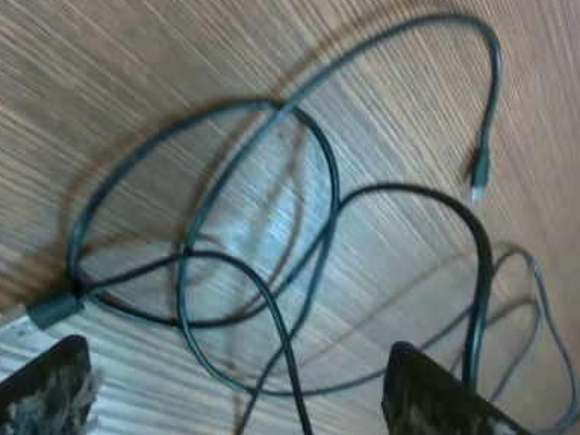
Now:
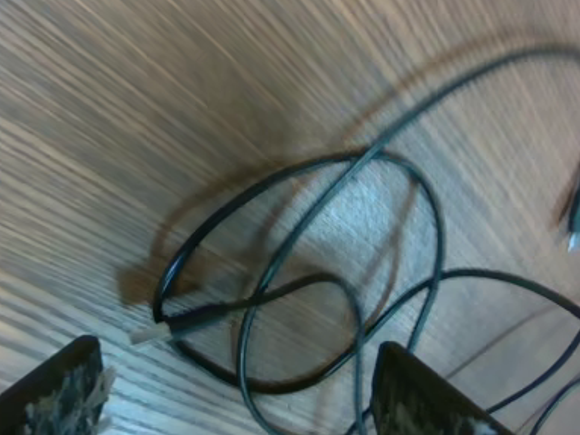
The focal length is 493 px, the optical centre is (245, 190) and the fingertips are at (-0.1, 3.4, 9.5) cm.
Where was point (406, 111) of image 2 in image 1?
[322, 69]
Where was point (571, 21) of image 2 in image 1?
out of view
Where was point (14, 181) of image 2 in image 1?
out of view
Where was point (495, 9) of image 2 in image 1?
out of view
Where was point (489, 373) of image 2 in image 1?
[409, 317]
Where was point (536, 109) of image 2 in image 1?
[440, 73]
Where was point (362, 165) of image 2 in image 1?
[282, 118]
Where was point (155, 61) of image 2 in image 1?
[90, 18]
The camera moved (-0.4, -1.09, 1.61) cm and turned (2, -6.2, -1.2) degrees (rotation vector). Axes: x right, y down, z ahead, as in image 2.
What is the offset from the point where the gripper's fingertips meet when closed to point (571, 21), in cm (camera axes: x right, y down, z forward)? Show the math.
Same point in image 1: out of view, so can't triangulate
Estimated depth ~ 18.5 cm
Right of the camera ~ 12.4 cm
Down from the camera ~ -6.4 cm
From the fingertips = (right, down, depth) - fingertips = (12.4, -6.4, 18.5) - (-0.1, 3.4, 9.5) = (12.5, -9.8, 9.0) cm
Is that point where the fingertips would close? no
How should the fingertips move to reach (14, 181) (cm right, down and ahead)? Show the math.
Same point in image 1: out of view, so can't triangulate
Estimated depth ~ 13.0 cm
Right of the camera = (x - centre x) * depth / focal length = (14 - 245) * 13.0 / 493 = -6.1 cm
Down from the camera = (y - centre y) * depth / focal length = (181 - 190) * 13.0 / 493 = -0.2 cm
From the fingertips = (right, down, depth) - fingertips = (-6.1, -0.2, 13.0) - (-0.1, 3.4, 9.5) = (-6.0, -3.6, 3.5) cm
Is that point where the fingertips would close? no
